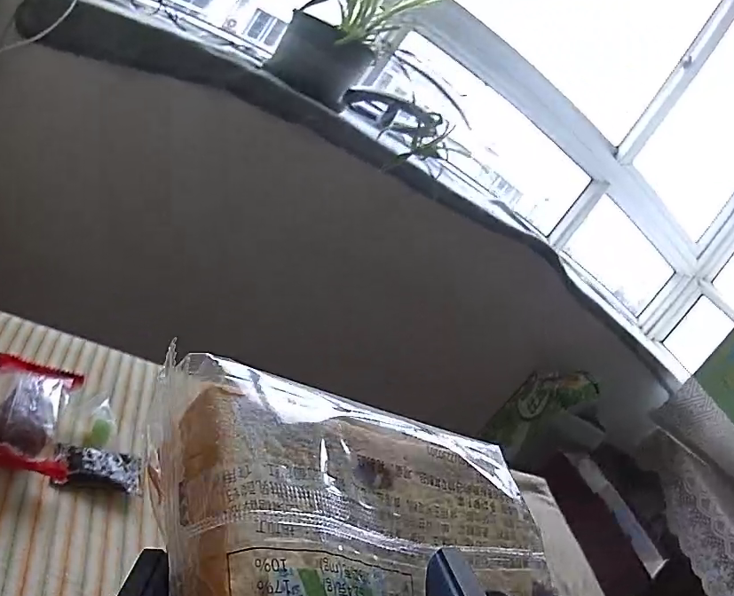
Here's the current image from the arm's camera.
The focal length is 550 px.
(1) Depth to the spot at (430,54), please. A rough figure will do. Reply in plain English.
Solution: The spot at (430,54) appears at a camera distance of 144 centimetres.
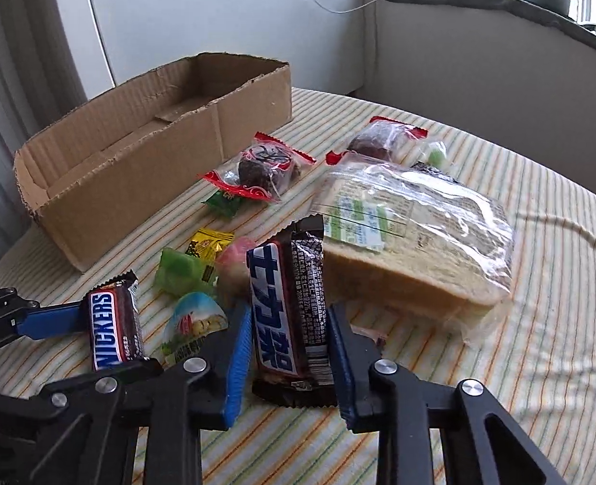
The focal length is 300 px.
(2) Depth to the spot at (347,142), please. A rough figure will do. Reply in plain English.
Solution: The spot at (347,142) appears at a camera distance of 25 centimetres.
